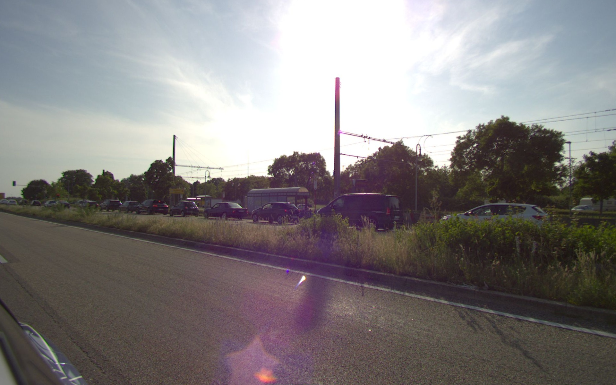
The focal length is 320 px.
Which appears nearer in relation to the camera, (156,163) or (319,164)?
(156,163)

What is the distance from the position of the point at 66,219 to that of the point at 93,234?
8.61 meters

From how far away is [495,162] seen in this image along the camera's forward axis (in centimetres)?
2774

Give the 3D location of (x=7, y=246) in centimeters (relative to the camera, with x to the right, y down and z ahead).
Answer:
(-961, 174, 1041)

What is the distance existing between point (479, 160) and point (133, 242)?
27839 mm

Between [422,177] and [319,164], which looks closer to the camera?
[422,177]

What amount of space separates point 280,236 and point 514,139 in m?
26.3

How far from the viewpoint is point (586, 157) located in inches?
1265

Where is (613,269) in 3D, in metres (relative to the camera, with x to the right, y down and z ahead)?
(4.04, 0.98, 4.16)

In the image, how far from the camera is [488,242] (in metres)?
5.27

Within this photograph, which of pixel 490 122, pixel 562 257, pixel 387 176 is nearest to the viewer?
pixel 562 257

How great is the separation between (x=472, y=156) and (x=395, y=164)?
30.6 feet

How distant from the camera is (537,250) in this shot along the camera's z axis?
5129 mm

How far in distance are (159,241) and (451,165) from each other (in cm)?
2909

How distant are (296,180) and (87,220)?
32841mm

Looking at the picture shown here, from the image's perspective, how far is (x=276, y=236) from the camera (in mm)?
8868

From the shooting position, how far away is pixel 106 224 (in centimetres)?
1486

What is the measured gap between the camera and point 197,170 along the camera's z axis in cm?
5290

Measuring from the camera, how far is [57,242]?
36.7ft

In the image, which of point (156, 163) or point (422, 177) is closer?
point (422, 177)

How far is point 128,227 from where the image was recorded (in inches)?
519

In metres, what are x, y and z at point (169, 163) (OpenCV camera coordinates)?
(-18.37, -3.78, 43.84)

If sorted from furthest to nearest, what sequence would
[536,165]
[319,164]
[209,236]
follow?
[319,164]
[536,165]
[209,236]
